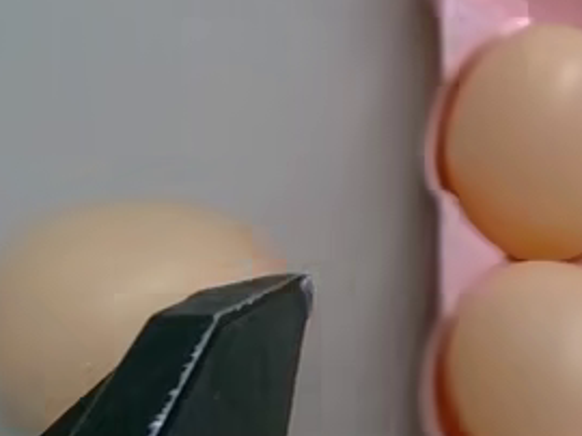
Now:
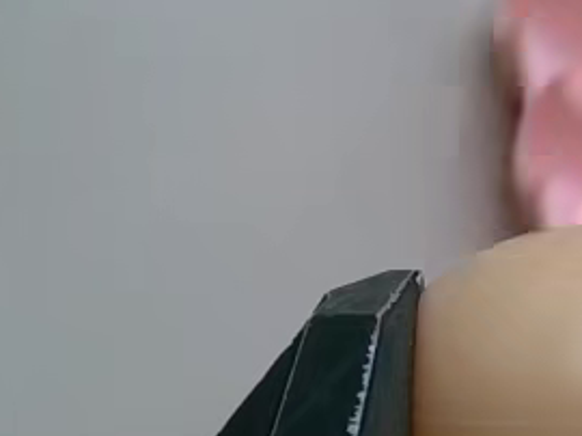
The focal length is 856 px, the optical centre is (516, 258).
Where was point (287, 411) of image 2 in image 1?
on the gripper
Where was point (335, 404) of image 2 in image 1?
on the gripper
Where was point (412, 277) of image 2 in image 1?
on the gripper
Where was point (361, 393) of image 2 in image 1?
on the gripper
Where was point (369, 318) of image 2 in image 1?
on the gripper
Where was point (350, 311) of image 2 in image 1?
on the gripper
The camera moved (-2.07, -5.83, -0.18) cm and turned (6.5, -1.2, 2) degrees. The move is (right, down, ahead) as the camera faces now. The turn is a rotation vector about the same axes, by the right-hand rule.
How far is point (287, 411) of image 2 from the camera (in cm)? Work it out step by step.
Same point in image 1: it moves with the camera, so can't triangulate
Depth ≈ 6.9 cm
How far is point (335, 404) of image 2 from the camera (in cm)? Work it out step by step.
Same point in image 1: it moves with the camera, so can't triangulate
Depth ≈ 6.9 cm
